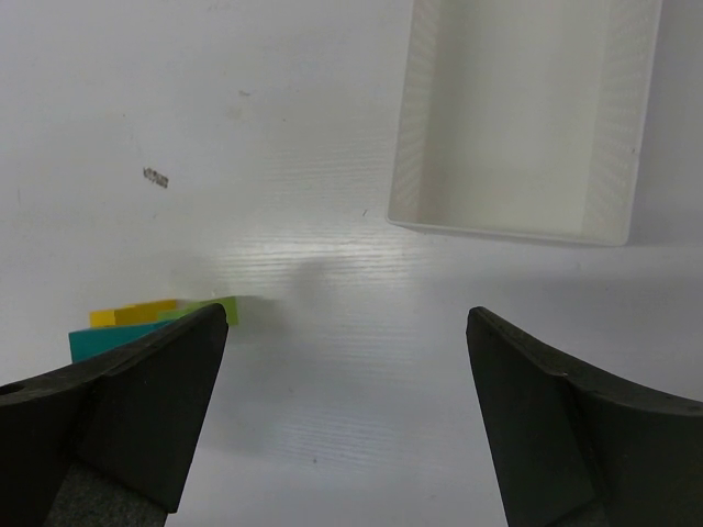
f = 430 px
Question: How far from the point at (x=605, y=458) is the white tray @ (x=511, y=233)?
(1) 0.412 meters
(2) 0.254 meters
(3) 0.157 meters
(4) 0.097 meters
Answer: (2)

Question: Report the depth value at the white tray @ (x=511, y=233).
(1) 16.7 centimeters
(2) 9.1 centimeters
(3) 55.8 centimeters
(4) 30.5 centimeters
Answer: (4)

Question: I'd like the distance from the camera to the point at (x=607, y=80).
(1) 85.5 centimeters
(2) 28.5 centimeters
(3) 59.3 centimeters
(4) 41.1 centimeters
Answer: (2)

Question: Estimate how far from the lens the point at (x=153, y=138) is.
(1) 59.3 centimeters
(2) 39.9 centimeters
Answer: (2)

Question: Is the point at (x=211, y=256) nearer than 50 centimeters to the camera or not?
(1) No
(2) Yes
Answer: (2)

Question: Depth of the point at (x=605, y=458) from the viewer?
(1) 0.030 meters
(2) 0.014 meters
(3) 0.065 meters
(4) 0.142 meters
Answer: (3)

